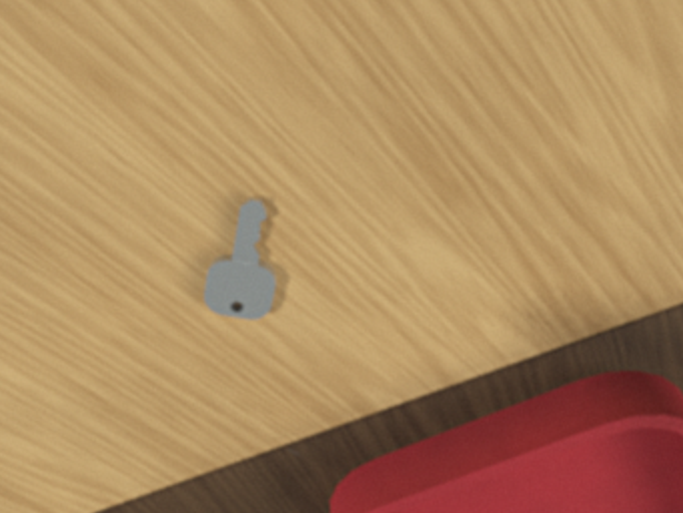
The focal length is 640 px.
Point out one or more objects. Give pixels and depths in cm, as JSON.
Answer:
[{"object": "key", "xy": [243, 271], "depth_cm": 19.1}]

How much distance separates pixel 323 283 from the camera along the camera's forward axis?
0.651 ft

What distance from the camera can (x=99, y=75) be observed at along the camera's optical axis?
165 mm

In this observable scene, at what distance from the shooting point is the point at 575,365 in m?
0.218

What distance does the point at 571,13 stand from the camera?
15.9cm

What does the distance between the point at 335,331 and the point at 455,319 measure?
0.040 metres

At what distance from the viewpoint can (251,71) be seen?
165 mm

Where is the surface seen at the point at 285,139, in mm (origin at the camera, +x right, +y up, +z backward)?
(-14, 30, -174)

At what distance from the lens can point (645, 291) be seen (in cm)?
20.3

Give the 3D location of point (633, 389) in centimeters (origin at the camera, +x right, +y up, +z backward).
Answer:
(10.2, -4.6, -21.2)

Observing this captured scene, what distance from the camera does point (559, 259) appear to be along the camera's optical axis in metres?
0.196

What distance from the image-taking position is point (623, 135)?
0.175m
